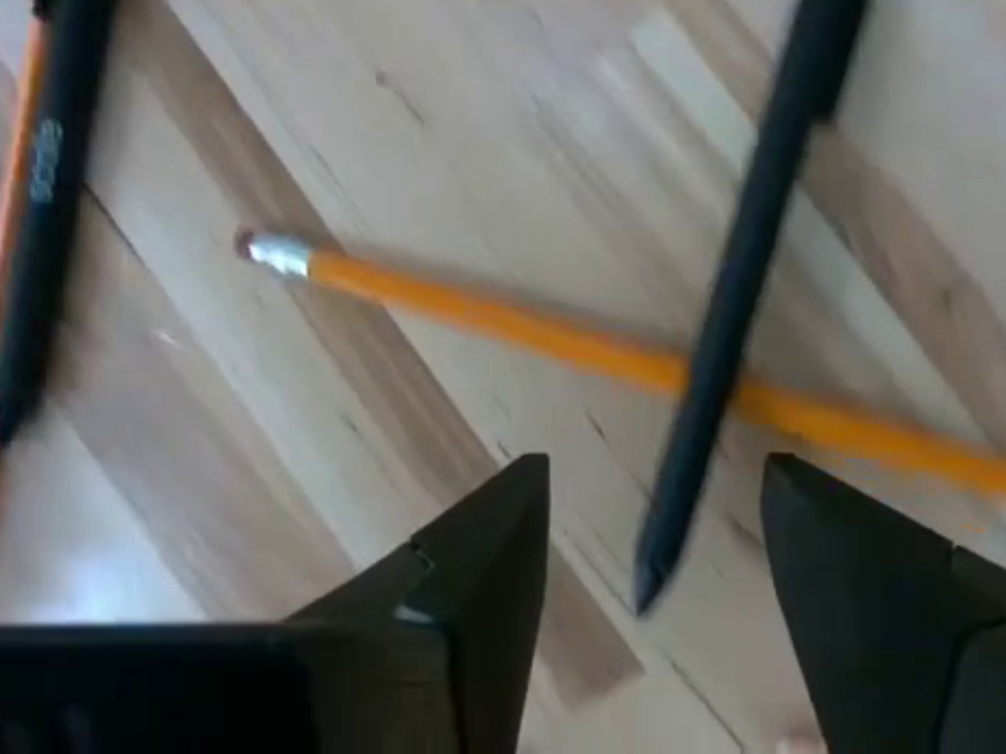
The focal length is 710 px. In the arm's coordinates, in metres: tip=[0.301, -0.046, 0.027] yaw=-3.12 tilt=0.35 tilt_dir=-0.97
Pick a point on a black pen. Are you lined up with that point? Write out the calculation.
Black pen: pixel (815, 57)
Going straight down, the gripper lands at: (689, 455)
Error right in the picture ~ 0.023 m
Error up in the picture ~ 0.077 m
Picture right, in the arm's axes = (cos(yaw), sin(yaw)) = (cos(-3.12), sin(-3.12)) = (-1.000, -0.022)
Picture up, in the arm's axes = (-sin(yaw), cos(yaw)) = (0.022, -1.000)
Move = error right * picture right + error up * picture up = 0.023 * (-1.000, -0.022) + 0.077 * (0.022, -1.000) = (-0.021, -0.078) m
New position = tip + move = (0.301, -0.046) + (-0.021, -0.078) = (0.280, -0.124) m
Distance to move = sqrt((-0.021)**2 + (-0.078)**2) = 0.081 m
Lined up (within 0.02 m)? 0.081 >= 0.02, so no
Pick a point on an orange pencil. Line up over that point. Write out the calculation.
Orange pencil: pixel (831, 426)
Going straight down, the gripper lands at: (689, 455)
Error right in the picture ~ 0.027 m
Error up in the picture ~ 0.005 m
Picture right, in the arm's axes = (cos(yaw), sin(yaw)) = (cos(-3.12), sin(-3.12)) = (-1.000, -0.022)
Picture up, in the arm's axes = (-sin(yaw), cos(yaw)) = (0.022, -1.000)
Move = error right * picture right + error up * picture up = 0.027 * (-1.000, -0.022) + 0.005 * (0.022, -1.000) = (-0.027, -0.006) m
New position = tip + move = (0.301, -0.046) + (-0.027, -0.006) = (0.274, -0.052) m
Distance to move = sqrt((-0.027)**2 + (-0.006)**2) = 0.028 m
Lined up before moving (within 0.02 m)? 0.028 >= 0.02, so no
